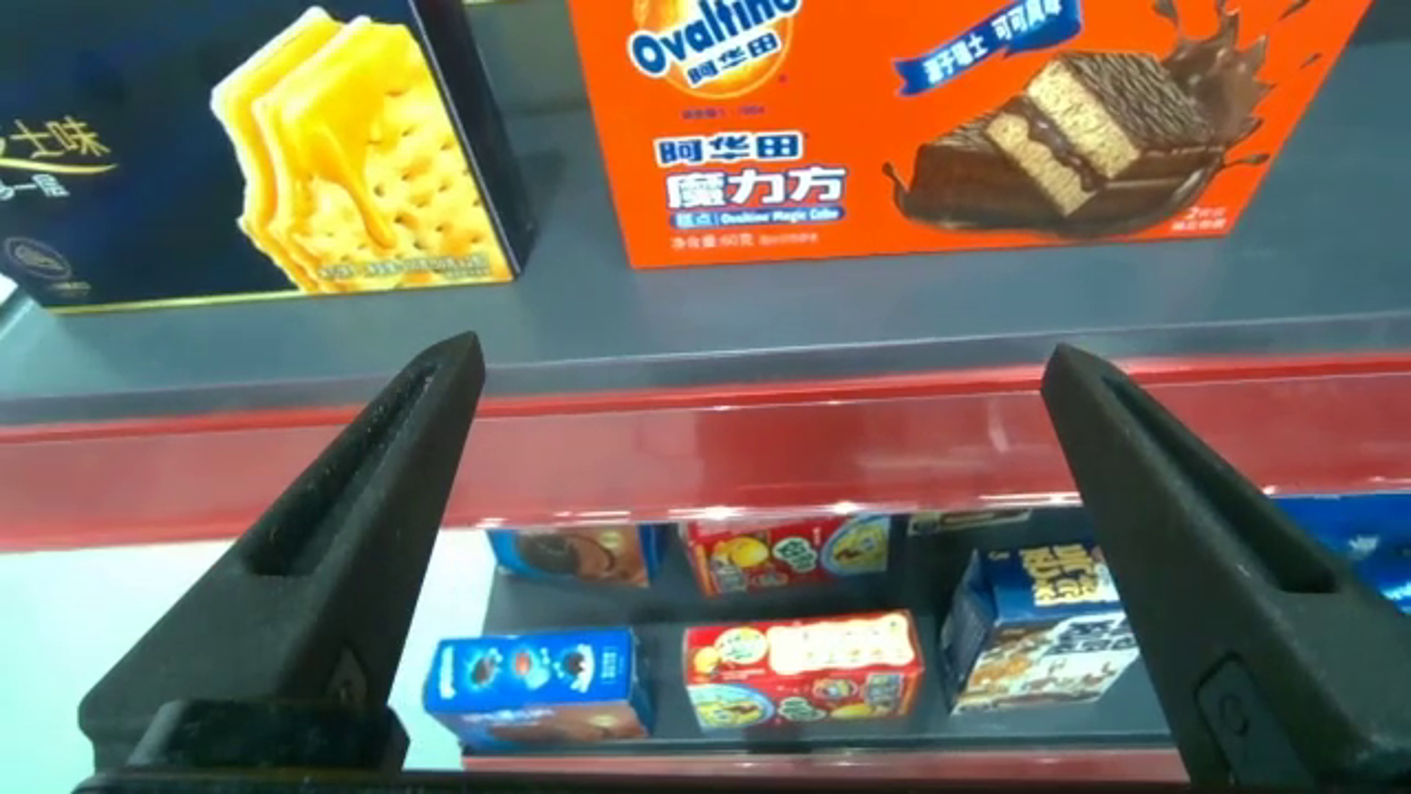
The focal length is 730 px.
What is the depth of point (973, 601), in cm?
42.1
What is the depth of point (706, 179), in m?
0.23
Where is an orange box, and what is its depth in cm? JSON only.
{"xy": [968, 122], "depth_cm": 21.8}
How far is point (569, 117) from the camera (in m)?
0.31
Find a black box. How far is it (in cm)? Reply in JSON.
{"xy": [243, 155], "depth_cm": 22.5}
